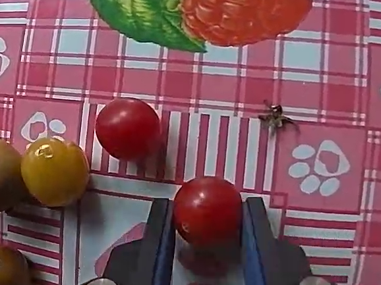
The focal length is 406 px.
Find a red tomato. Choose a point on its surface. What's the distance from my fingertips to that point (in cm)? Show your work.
Where the fingertips would meet: at (208, 222), depth ≈ 12.9 cm
Red tomato: at (207, 211), depth ≈ 10.9 cm
Forward = object depth - fingertip depth = 10.9 - 12.9 = -2.0 cm
Right of the fingertips ≈ 0.0 cm
Down from the fingertips ≈ -0.9 cm
Total distance = sqrt(forward^2 + right^2 + down^2) = sqrt((-2.0)^2 + 0.0^2 + (-0.9)^2) = 2.2 cm
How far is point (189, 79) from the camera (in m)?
0.135
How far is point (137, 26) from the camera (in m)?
0.139
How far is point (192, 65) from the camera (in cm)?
13.5
